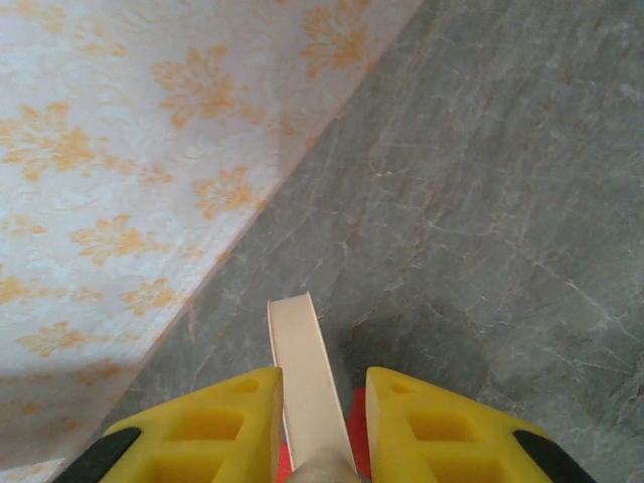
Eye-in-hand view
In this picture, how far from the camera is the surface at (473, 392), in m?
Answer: 0.201 metres
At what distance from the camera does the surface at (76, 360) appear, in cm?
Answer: 40.1 centimetres
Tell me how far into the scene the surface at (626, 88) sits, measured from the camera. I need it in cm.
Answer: 17.5 centimetres
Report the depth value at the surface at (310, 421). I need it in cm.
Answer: 15.0 centimetres
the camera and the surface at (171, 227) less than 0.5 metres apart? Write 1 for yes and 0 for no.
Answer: 1
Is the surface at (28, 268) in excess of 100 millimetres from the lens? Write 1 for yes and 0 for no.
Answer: 1
